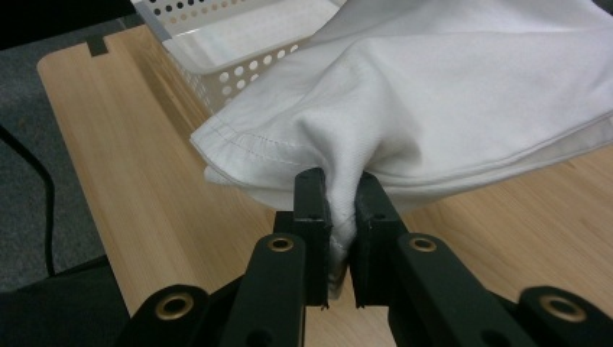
Estimate depth: the surface at [288, 197]. I need it in mm.

128 mm

Estimate depth: the surface at [16, 233]. I need it in mm.

920 mm

Estimate depth: the surface at [171, 70]. I need it in mm.

388 mm

Estimate depth: the surface at [55, 307]. I need it in mm.

318 mm

